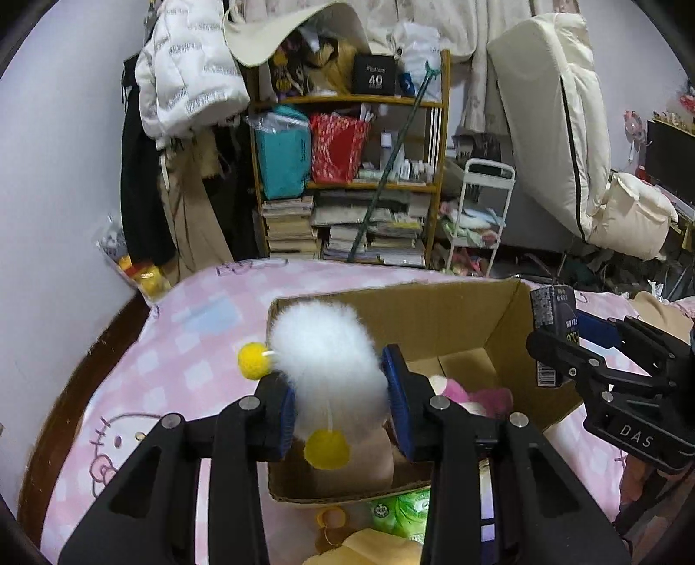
sensor-to-spot at (x=451, y=112) distance: 937 millimetres
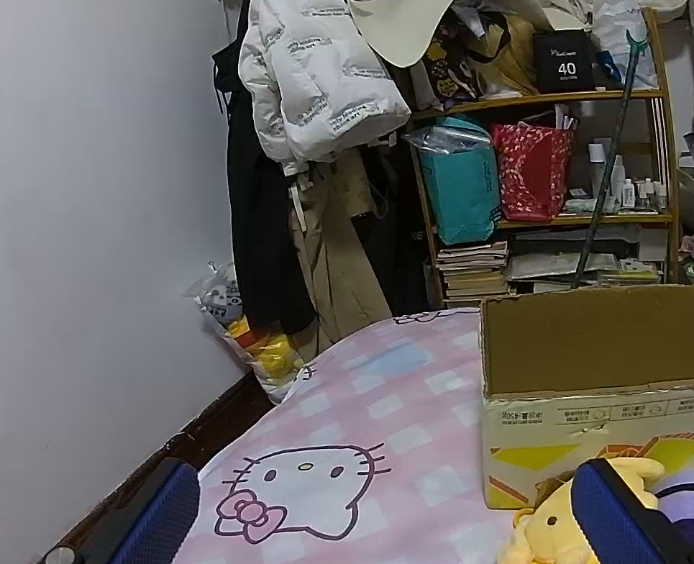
sensor-to-spot at (x=275, y=379) distance: 1268 millimetres
